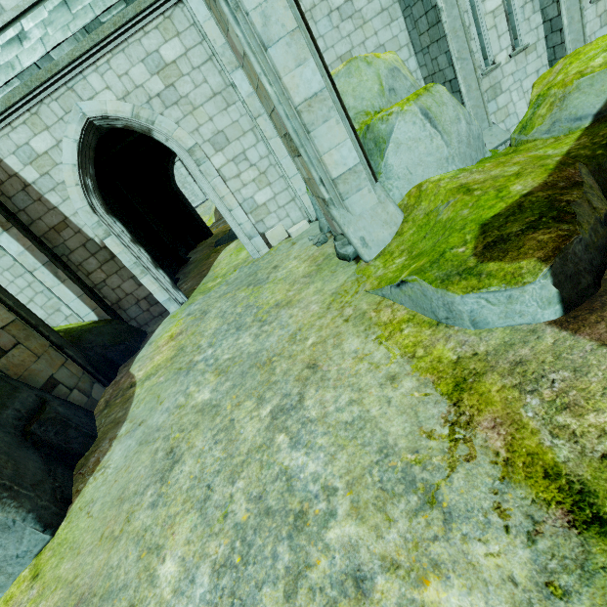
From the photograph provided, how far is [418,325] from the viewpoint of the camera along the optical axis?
128 inches

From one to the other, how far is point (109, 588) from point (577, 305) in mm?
4619

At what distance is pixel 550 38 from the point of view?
8.64m

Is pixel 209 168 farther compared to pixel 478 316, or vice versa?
pixel 209 168

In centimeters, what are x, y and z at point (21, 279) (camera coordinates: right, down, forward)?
(-830, -72, 927)

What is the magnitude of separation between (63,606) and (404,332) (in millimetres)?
4116

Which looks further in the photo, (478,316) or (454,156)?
(454,156)

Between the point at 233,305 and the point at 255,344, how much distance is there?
2251 millimetres

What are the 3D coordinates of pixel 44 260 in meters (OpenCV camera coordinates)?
(-6.51, -1.08, 7.90)

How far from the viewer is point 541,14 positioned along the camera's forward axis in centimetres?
850

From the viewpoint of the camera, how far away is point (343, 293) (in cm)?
465

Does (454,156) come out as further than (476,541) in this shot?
Yes

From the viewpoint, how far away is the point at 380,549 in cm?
191

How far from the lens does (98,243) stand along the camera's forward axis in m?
8.28

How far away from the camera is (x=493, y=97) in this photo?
911 centimetres

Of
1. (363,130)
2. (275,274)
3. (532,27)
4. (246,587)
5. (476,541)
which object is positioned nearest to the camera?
(476,541)

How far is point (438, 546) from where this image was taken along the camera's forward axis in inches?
69.7

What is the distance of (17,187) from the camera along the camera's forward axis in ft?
24.5

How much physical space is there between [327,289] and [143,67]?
680 centimetres

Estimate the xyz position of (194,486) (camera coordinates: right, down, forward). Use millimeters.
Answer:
(-1112, 1858, 3180)

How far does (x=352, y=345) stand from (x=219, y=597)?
240 cm

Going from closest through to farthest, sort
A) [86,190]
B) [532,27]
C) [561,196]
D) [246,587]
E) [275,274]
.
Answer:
[246,587], [561,196], [275,274], [86,190], [532,27]

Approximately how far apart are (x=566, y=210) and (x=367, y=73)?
15.3ft
